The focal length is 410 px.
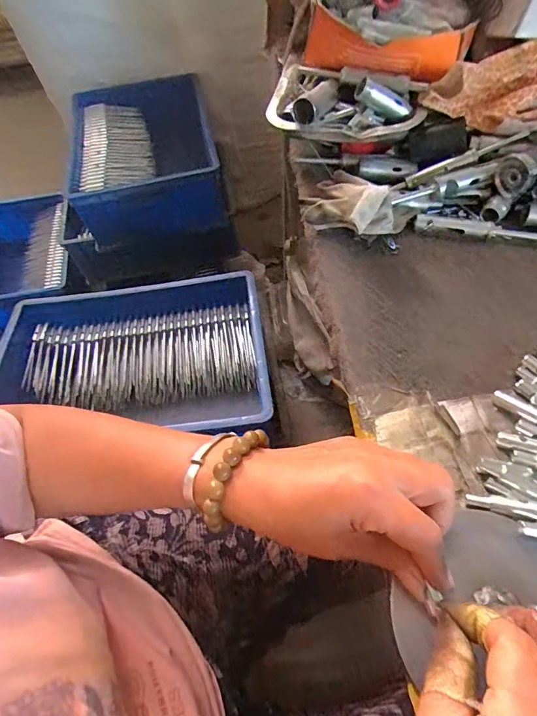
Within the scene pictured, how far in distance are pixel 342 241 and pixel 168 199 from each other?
1.644ft

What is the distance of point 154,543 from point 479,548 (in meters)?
0.302

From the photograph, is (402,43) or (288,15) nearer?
(402,43)

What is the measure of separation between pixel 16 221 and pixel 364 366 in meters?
1.242

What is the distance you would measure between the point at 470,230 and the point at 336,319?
7.43 inches

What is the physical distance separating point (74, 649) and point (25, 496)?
0.364 ft

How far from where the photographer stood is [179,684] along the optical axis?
32.3 centimetres

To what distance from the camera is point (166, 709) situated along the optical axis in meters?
0.312

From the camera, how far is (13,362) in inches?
27.68

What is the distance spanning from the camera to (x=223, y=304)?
71.8cm

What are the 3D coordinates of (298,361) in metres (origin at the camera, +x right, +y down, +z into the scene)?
(0.073, 0.009, 0.991)

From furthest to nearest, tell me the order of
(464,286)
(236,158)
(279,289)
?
(236,158) > (279,289) > (464,286)

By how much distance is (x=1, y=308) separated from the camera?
103.9 cm

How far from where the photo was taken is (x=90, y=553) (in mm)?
406

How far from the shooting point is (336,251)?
1.447 feet

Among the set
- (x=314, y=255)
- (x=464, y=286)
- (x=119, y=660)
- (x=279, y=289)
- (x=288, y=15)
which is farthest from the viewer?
(x=279, y=289)

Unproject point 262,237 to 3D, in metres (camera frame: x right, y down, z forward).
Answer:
(-0.022, -0.418, 1.428)

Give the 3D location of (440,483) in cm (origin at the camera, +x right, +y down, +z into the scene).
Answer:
(10.6, 7.7, 25.2)

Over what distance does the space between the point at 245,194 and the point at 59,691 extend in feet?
4.309

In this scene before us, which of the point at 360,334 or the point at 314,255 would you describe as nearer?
the point at 360,334

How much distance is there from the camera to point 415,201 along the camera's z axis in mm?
455

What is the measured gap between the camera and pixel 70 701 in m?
0.237
